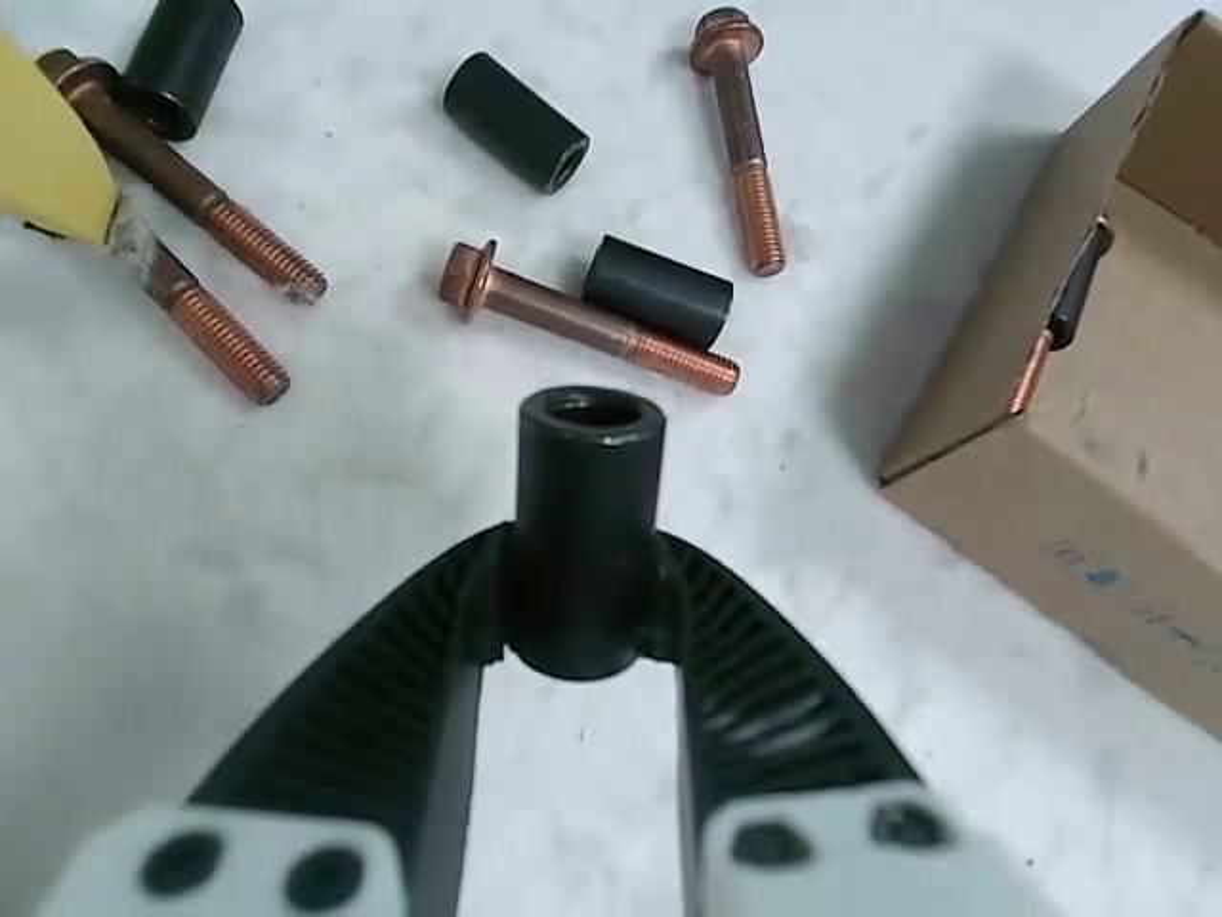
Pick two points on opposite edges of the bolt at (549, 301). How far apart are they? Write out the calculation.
Actual size ≈ 6.7 cm
Endpoints: (444, 269), (723, 356)
Apparent size = sqrt((723 - 444)^2 + (356 - 269)^2) = 292 px
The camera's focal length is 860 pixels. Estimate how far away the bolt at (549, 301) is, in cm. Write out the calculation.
Distance = focal length * actual size / apparent size = 860 * 6.7 / 292 = 19.7 cm
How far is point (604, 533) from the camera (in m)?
0.114
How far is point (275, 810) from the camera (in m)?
0.080
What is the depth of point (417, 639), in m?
0.105
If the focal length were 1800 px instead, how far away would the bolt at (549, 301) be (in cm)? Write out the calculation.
Distance = focal length * actual size / apparent size = 1800 * 6.7 / 292 = 41.3 cm
